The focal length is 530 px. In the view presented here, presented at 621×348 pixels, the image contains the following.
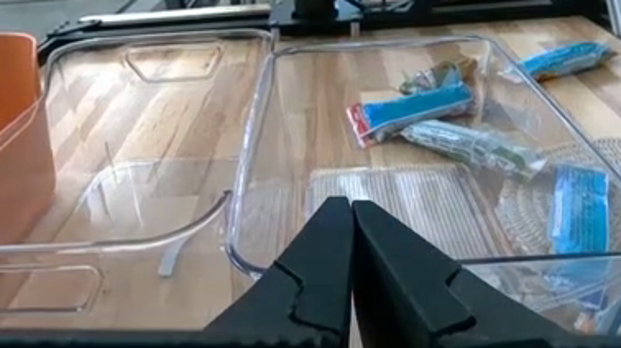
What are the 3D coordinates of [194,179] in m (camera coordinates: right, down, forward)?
(-0.093, 0.004, 0.429)

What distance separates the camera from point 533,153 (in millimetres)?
383

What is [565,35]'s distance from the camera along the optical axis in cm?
62.8

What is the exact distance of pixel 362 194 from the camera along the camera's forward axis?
15.34 inches

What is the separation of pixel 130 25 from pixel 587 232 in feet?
2.073

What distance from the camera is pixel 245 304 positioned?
0.064 metres

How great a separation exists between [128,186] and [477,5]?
504 mm

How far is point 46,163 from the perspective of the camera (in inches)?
15.83

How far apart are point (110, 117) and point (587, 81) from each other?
483mm

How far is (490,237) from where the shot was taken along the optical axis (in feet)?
1.113

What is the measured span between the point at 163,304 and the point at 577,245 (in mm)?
233

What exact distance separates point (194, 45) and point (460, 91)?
388 mm

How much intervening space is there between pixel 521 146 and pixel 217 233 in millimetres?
231

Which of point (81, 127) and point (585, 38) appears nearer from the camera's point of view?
point (81, 127)

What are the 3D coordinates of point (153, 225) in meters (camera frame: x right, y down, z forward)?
(-0.112, 0.036, 0.382)

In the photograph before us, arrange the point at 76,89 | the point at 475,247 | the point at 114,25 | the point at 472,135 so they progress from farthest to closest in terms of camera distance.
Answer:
the point at 114,25
the point at 76,89
the point at 472,135
the point at 475,247

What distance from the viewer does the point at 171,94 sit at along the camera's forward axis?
1.913ft

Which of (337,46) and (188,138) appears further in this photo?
(337,46)

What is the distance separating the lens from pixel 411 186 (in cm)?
39.2

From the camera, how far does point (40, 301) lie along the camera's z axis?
1.066 feet

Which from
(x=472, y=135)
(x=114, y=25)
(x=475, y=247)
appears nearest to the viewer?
(x=475, y=247)

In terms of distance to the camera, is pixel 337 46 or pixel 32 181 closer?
pixel 32 181

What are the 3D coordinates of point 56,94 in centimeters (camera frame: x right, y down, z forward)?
(-29.4, -9.2, 60.8)
